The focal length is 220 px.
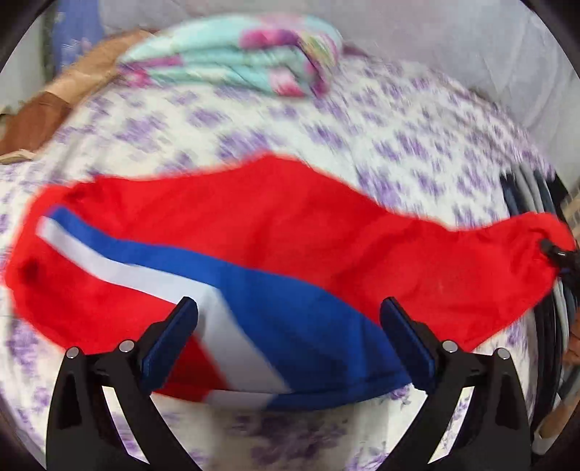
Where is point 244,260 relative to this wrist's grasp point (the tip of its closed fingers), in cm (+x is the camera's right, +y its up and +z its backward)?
(-2.9, 2.0, -2.1)

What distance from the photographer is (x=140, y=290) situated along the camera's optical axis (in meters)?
0.126

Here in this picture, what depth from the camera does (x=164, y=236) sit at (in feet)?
0.484

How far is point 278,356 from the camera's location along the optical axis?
0.119 metres

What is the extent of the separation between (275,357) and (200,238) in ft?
0.315

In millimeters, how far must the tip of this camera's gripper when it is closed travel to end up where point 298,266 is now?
28

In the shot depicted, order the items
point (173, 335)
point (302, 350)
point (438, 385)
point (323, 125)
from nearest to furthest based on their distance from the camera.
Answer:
point (438, 385) < point (173, 335) < point (302, 350) < point (323, 125)

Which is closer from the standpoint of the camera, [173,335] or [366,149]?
[173,335]

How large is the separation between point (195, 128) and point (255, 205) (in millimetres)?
152

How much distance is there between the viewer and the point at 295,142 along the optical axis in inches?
9.03

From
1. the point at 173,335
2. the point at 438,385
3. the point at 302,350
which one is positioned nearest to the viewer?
the point at 438,385

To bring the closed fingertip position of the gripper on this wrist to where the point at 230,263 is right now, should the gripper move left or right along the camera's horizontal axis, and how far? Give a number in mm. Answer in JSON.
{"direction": "left", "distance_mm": 39}

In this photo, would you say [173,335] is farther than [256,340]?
No

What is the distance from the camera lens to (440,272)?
0.176 metres

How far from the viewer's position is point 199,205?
16.2 centimetres

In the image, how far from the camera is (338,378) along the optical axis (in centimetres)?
11.2

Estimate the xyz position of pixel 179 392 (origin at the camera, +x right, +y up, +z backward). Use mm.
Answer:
(-61, -88, -93)

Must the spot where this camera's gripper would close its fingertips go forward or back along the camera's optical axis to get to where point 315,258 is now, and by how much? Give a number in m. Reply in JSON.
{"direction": "forward", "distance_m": 0.027}

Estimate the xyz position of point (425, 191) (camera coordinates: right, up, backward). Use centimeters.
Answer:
(18.5, 6.3, -25.4)

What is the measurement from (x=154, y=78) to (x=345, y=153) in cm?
38.9

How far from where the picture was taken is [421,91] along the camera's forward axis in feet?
1.489

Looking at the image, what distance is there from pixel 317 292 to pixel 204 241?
8.6 centimetres

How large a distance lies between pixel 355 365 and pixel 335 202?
12.9cm

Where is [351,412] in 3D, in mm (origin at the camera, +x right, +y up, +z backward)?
(39, -108, -103)

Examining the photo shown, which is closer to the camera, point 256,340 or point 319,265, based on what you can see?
point 256,340

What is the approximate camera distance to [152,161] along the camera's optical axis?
0.645 feet

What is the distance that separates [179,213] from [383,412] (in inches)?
8.13
